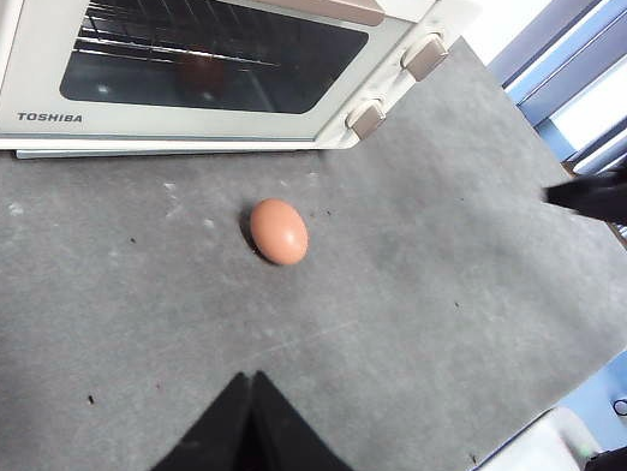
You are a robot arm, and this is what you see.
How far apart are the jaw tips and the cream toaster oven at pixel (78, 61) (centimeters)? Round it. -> 26 cm
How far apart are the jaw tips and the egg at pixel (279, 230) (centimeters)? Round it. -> 32 cm
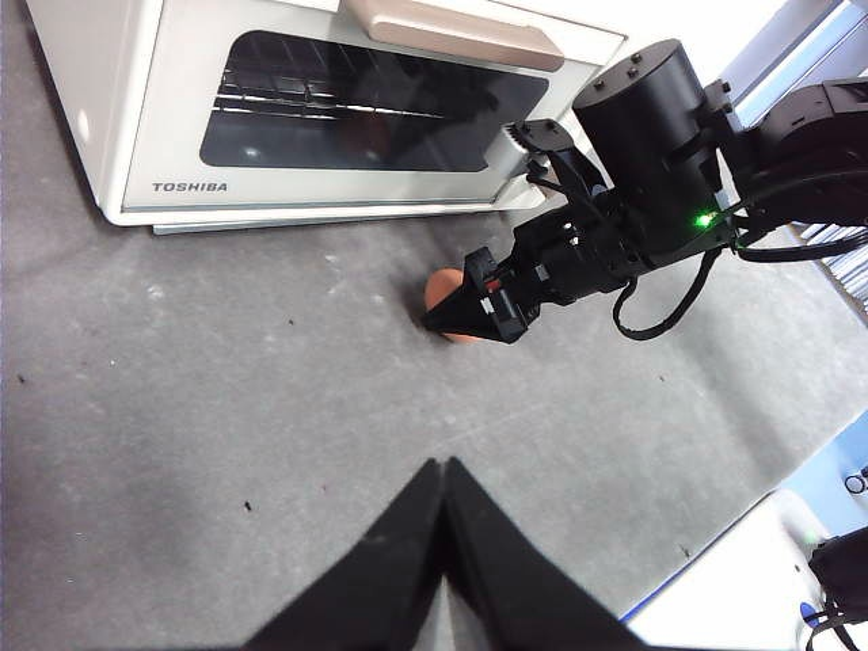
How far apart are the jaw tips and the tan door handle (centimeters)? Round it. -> 23 cm
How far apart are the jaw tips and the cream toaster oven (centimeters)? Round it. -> 26 cm
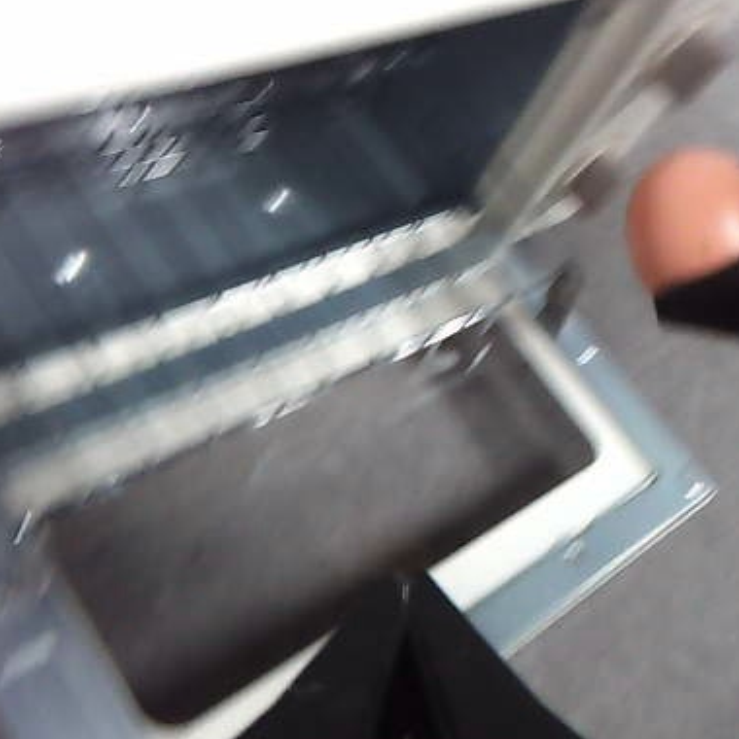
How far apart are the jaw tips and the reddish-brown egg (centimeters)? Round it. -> 15 cm
